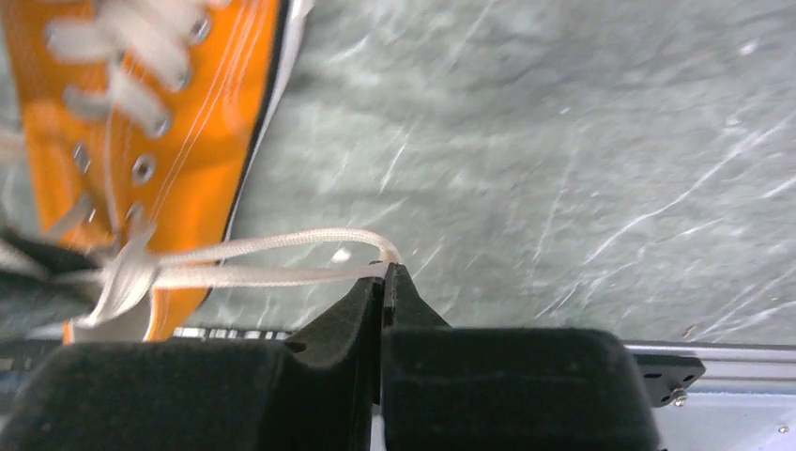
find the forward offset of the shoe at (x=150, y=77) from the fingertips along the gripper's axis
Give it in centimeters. The along-axis distance from the fingertips to the shoe at (x=150, y=77) works out to 2.8 centimetres.
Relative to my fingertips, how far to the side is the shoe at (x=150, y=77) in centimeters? In the left-right direction, the shoe at (x=150, y=77) is displaced from the claw by 7.0 centimetres left.
